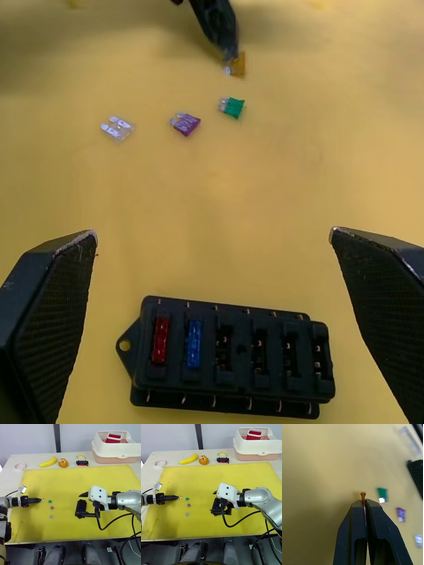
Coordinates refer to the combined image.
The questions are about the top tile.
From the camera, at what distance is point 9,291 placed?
62mm

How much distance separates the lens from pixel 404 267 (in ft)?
0.24

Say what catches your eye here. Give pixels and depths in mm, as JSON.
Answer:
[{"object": "black rectangular fuse box", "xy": [225, 357], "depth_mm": 156}]

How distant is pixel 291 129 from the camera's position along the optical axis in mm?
268

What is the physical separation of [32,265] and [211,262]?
0.14 metres

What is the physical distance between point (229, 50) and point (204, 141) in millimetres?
97

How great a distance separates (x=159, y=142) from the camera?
9.36 inches

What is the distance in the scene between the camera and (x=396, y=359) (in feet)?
0.25

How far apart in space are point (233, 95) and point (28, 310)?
0.25 metres

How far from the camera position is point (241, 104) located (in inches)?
10.36

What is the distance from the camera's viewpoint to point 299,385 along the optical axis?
15.4 cm

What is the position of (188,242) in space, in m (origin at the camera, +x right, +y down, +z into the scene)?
(-0.014, 0.018, 0.206)

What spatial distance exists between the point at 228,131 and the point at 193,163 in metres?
0.04

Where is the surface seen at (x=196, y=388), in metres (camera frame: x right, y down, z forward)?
(-0.007, 0.076, 0.148)

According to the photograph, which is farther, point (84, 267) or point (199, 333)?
point (199, 333)

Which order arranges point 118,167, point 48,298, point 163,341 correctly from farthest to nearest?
point 118,167
point 163,341
point 48,298

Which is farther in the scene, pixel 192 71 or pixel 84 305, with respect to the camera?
pixel 192 71

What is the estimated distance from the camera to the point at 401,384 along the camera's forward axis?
2.95 inches
